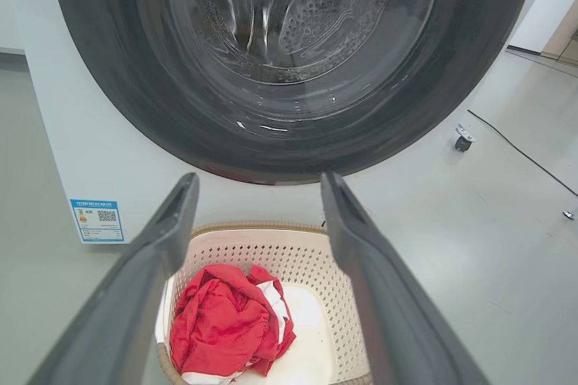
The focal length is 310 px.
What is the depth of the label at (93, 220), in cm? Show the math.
True size ≈ 7.0 cm
Edges: (76, 220), (119, 220)
Size in the image = 119 − 76 = 43 px
Depth = focal length × true size / size in the image = 310 × 7.0 / 43 = 50.5 cm
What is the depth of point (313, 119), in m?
0.43
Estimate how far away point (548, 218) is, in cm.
102.5
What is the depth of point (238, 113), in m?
0.41
